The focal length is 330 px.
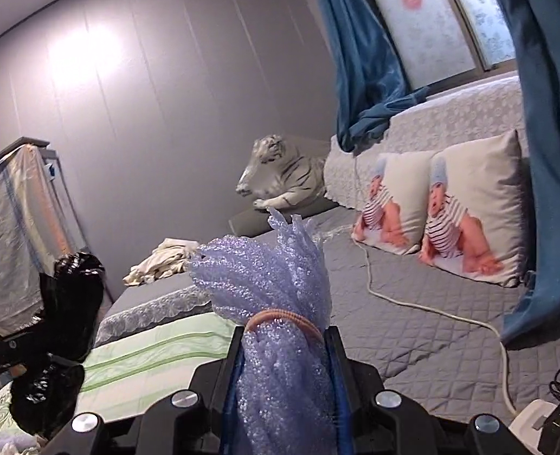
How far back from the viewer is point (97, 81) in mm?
2137

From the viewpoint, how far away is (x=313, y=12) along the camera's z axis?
2.346 meters

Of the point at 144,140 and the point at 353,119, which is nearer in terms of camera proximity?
the point at 353,119

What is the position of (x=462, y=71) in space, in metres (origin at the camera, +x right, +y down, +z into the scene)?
(0.925, -0.821, 1.390)

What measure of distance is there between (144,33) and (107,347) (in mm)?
2420

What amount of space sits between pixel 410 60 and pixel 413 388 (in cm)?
190.0

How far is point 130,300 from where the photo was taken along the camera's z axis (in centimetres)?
163.7

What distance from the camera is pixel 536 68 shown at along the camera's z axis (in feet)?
1.845

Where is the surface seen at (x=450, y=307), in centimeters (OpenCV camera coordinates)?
(38.8, 17.7, 67.3)

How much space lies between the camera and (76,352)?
0.185m

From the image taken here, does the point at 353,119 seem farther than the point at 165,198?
No

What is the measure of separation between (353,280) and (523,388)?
0.655 metres

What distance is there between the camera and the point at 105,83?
2153 millimetres

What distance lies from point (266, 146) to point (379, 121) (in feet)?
2.624

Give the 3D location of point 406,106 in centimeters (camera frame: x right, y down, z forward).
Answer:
(63.7, -62.6, 152.9)

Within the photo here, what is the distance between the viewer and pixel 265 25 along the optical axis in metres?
2.317

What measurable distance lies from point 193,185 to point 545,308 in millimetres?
2264

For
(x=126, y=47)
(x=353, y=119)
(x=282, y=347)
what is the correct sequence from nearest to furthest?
1. (x=282, y=347)
2. (x=353, y=119)
3. (x=126, y=47)

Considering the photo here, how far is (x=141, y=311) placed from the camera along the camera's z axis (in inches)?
57.13

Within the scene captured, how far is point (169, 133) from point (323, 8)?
1.376 m

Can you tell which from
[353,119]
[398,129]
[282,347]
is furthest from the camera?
[353,119]

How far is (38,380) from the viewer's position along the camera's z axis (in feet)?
0.524

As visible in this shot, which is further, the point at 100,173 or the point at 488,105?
the point at 100,173
